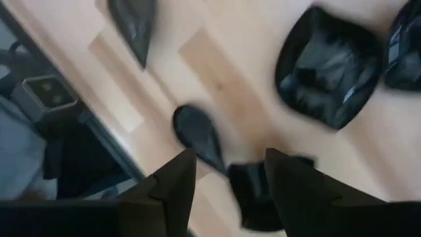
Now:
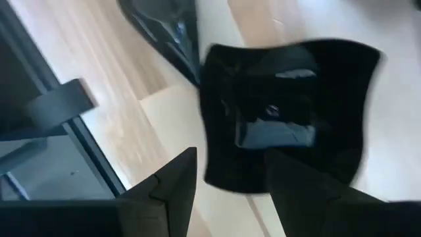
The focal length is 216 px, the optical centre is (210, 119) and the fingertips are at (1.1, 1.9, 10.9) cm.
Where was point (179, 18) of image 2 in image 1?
[209, 135]
